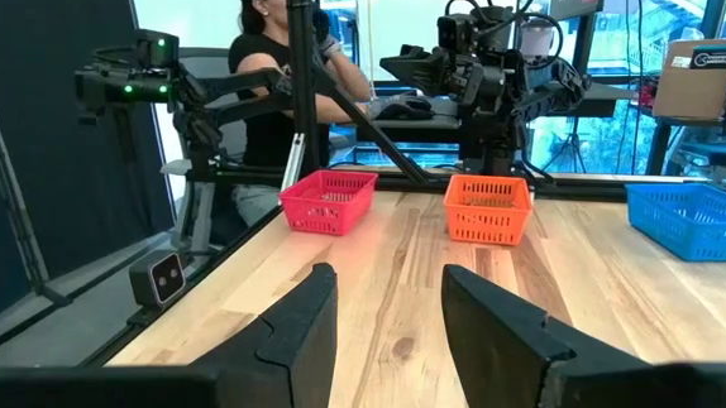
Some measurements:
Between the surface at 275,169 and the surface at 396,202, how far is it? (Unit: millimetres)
299mm.
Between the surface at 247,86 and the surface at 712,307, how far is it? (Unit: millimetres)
786mm.
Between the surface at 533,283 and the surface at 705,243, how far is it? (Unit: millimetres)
217mm.
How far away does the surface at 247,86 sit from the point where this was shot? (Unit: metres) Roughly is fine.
0.81m.
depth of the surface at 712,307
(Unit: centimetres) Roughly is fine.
41cm.
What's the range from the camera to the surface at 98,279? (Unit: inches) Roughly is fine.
84in.
